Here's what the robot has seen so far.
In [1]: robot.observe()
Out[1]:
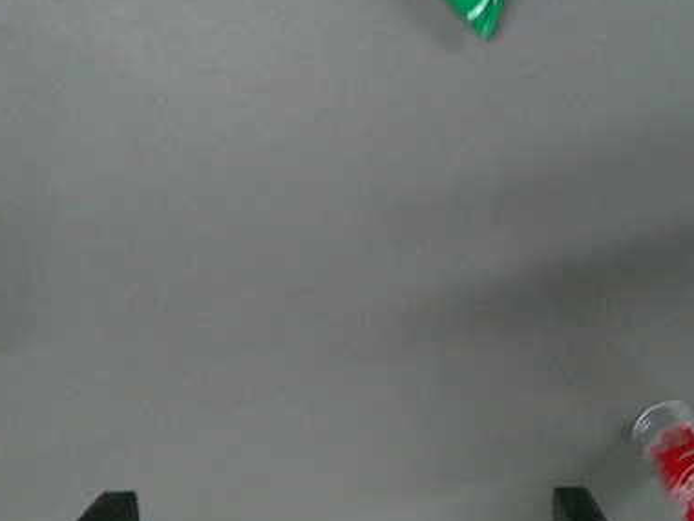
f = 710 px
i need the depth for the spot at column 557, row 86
Roughly 48.4 centimeters

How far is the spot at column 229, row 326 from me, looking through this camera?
Roughly 54.8 centimeters

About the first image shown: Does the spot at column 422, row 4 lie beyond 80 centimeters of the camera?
No

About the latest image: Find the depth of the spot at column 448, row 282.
Roughly 52.8 centimeters

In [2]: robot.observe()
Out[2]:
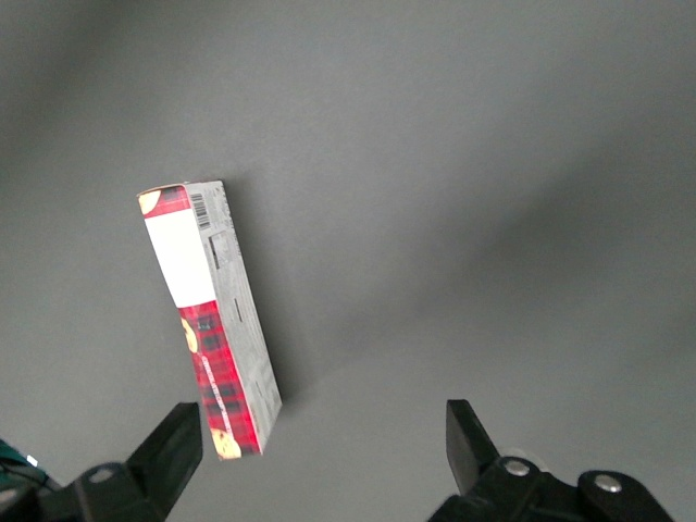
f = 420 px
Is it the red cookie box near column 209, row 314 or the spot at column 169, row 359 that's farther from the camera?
The spot at column 169, row 359

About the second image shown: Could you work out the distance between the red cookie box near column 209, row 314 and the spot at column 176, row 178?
Roughly 14.8 centimeters

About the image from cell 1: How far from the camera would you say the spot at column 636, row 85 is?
Roughly 48.0 centimeters

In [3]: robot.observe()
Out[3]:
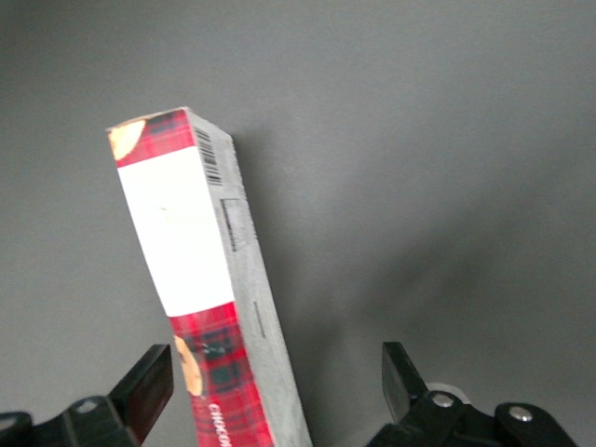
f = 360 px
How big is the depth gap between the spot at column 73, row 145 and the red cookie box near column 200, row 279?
Roughly 9.1 centimeters

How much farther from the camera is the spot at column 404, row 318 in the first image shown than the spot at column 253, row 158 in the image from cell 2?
14.6 centimeters

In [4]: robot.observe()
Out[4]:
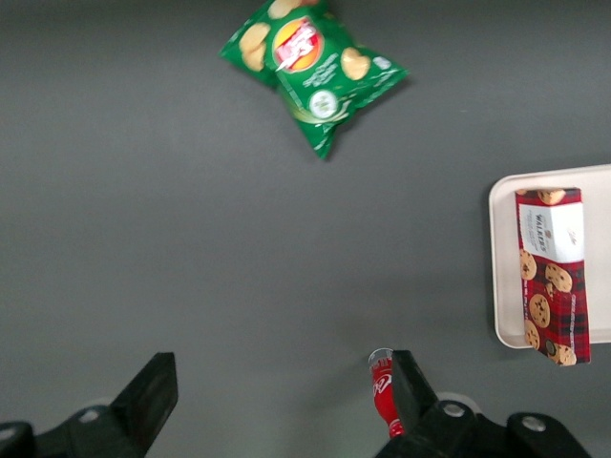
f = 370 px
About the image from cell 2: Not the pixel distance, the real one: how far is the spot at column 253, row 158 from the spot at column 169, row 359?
Roughly 23.5 centimeters

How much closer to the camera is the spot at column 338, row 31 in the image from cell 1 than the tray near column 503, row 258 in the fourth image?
7.8 centimeters

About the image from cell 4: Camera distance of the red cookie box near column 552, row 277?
Roughly 49.1 centimeters

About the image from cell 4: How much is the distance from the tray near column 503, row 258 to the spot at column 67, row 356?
Roughly 74.9 centimeters

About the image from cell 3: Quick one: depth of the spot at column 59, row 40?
Roughly 25.8 centimeters

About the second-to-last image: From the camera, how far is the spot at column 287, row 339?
Roughly 26.0 centimeters

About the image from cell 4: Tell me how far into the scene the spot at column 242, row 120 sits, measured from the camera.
Roughly 56.7 centimeters

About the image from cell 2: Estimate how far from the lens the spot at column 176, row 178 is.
Roughly 40.5 centimeters

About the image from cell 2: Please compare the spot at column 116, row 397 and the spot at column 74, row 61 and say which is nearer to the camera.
The spot at column 74, row 61

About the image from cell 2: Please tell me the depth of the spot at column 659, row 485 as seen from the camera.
Roughly 43.3 centimeters

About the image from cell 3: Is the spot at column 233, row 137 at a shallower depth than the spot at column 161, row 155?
No

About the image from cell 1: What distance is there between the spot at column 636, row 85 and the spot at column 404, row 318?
Roughly 23.6 centimeters

